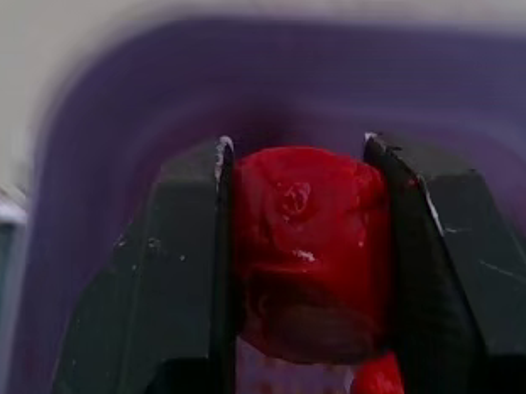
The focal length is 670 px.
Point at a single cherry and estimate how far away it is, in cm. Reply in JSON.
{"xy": [305, 232], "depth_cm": 7.9}
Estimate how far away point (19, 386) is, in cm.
12.6
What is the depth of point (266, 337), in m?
0.083
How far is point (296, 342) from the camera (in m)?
0.082
